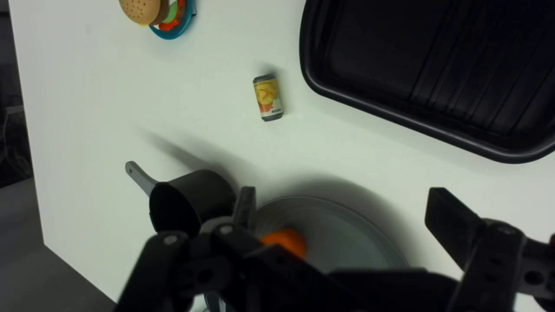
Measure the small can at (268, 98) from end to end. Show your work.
Real size ≈ 5.3 cm
Edges: (263, 75), (273, 120)
Size in the image = √((273 - 263)² + (120 - 75)²) = 46 px
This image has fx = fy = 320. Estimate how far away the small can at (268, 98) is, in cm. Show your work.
Distance = focal length × real size / size in the image = 320 × 5.3 / 46 = 36.9 cm
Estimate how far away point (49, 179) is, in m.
0.764
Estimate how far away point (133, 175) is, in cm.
46.7
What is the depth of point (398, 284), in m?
0.091
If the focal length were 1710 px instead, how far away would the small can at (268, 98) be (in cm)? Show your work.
Distance = focal length × real size / size in the image = 1710 × 5.3 / 46 = 197.0 cm
